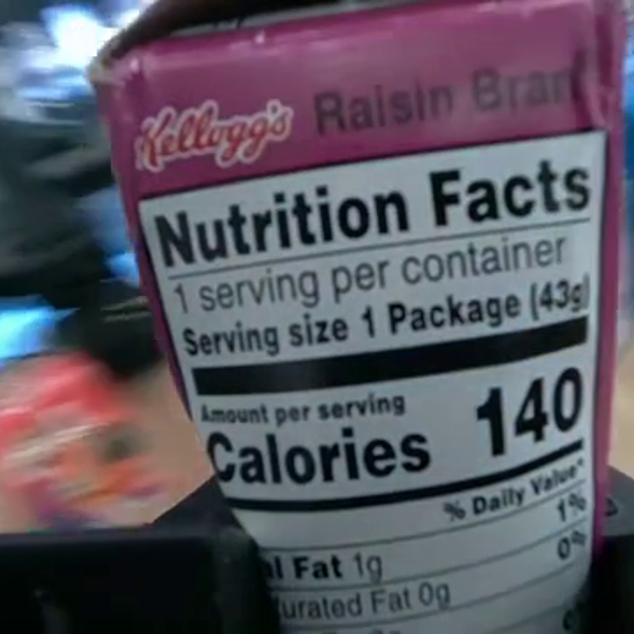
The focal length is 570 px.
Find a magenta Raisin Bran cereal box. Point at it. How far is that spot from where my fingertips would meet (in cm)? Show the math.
Where the fingertips would meet: at (400, 415), depth ~ 10.9 cm
Magenta Raisin Bran cereal box: at (368, 147), depth ~ 5.1 cm
Forward = object depth - fingertip depth = 5.1 - 10.9 = -5.8 cm
Right of the fingertips ~ -0.8 cm
Down from the fingertips ~ -3.4 cm
Distance = sqrt(forward**2 + right**2 + down**2) = sqrt((-5.8)**2 + (-0.8)**2 + (-3.4)**2) = 6.8 cm
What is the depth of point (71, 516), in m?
0.35
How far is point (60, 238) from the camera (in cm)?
48.4
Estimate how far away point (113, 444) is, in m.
0.36
